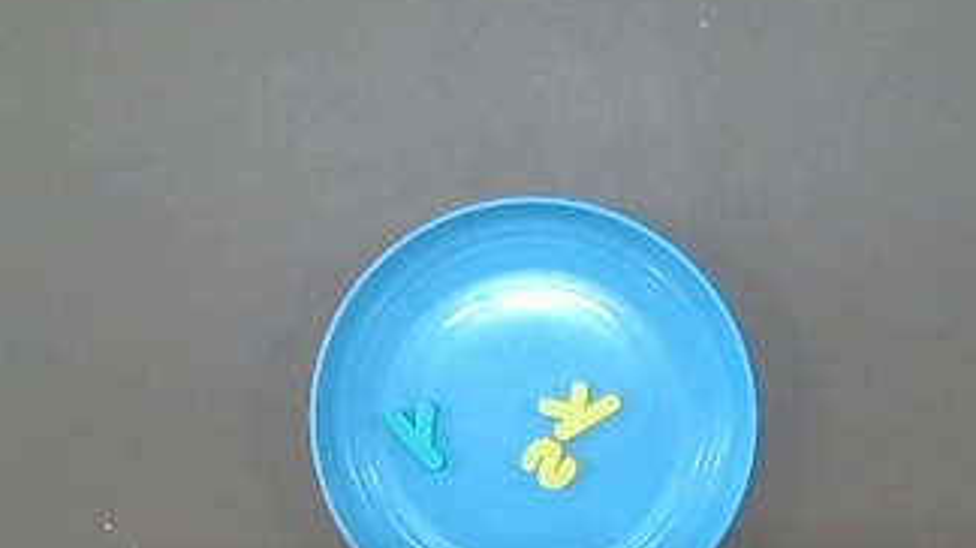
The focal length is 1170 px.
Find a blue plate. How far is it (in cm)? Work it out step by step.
Location: (534, 414)
Opposite edges: (311, 420), (754, 420)
Apparent size = 754 − 311 = 443 px
Actual size ≈ 19.6 cm
Distance = focal length × actual size / apparent size = 1170 × 19.6 / 443 = 51.8 cm
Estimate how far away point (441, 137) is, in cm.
53.1
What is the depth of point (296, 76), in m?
0.530
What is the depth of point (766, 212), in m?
0.528
